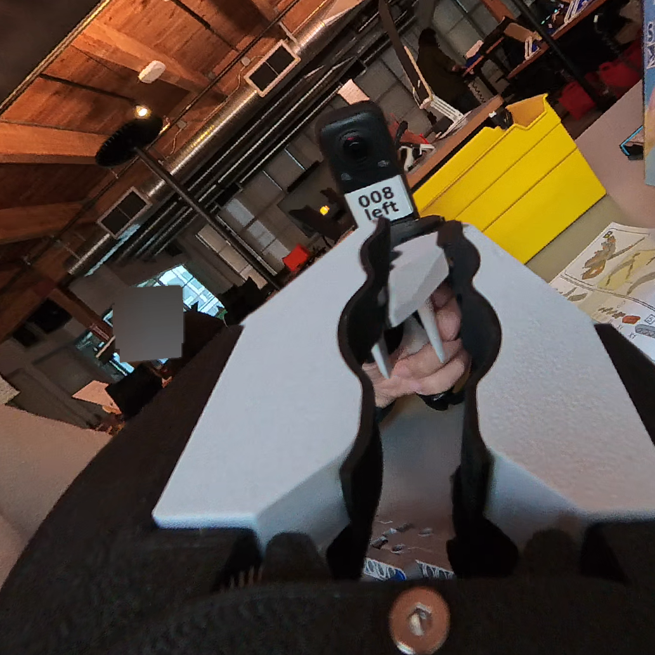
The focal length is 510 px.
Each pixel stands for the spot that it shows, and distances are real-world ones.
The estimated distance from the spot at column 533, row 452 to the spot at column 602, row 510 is 1.1 cm.
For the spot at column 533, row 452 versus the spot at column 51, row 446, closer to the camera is the spot at column 533, row 452.
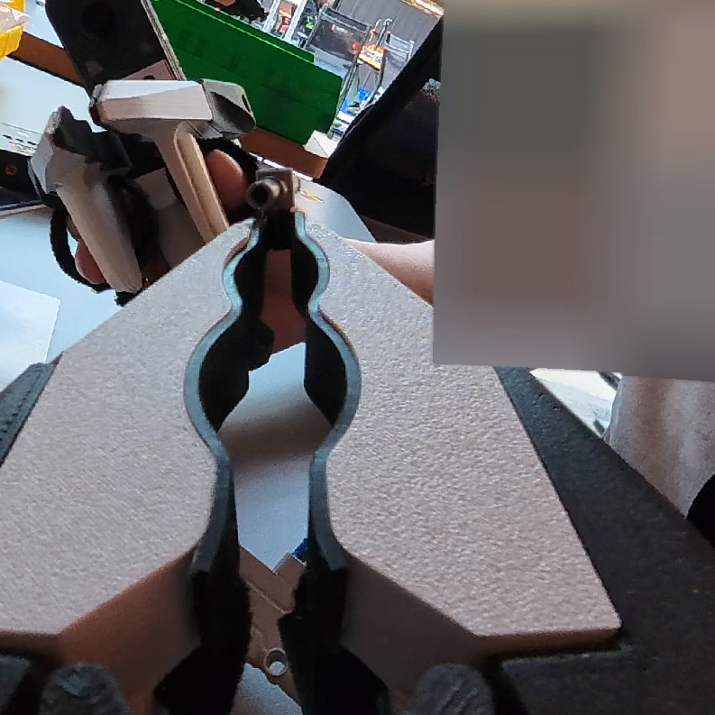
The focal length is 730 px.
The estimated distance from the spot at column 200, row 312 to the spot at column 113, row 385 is 1.8 cm.
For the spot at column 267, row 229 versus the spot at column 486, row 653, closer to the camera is the spot at column 486, row 653.
